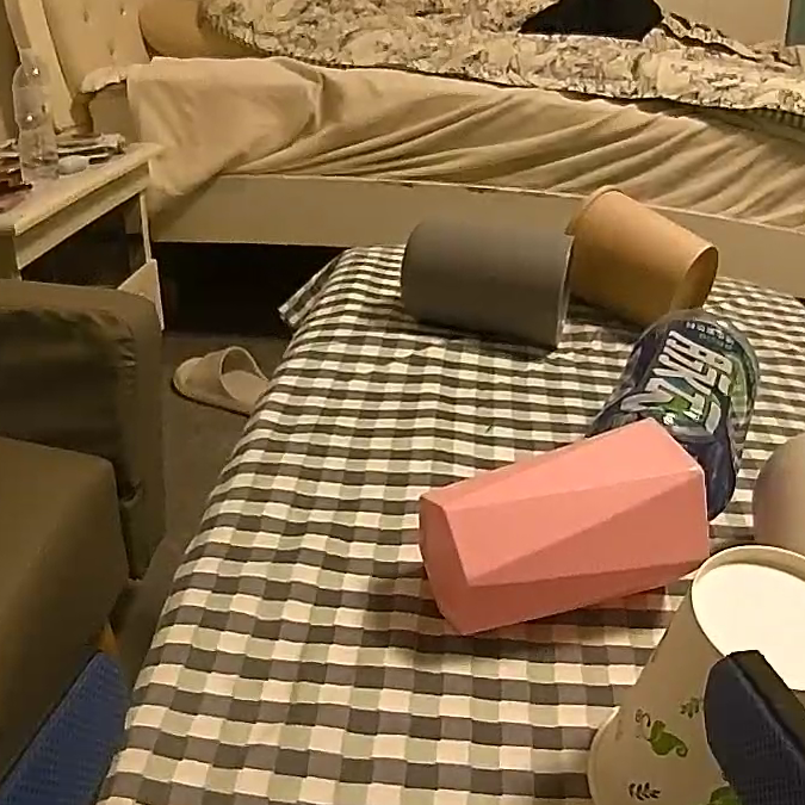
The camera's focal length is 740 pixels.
(1) Sliding the camera sideways to get the brown cup at (644, 260) out of the shot quickest, which way should it move, left or right? Answer in JSON.
Solution: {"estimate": "left"}
(2) Rebuilding this photo as paper cutout layers, should the blue-labelled bottle at (686, 385) be placed behind the dark grey cup at (489, 284)? Answer in JSON.
Solution: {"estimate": "no"}
(3) If the dark grey cup at (489, 284) tows the brown cup at (644, 260) behind it, which way is the pair heading in the image, left or right? Answer in JSON.
Solution: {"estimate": "left"}
(4) With the photo rotated by two full turns, is the pink faceted cup at (561, 528) to the right or left of the blue-labelled bottle at (686, 385)? Answer in JSON.
Solution: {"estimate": "left"}
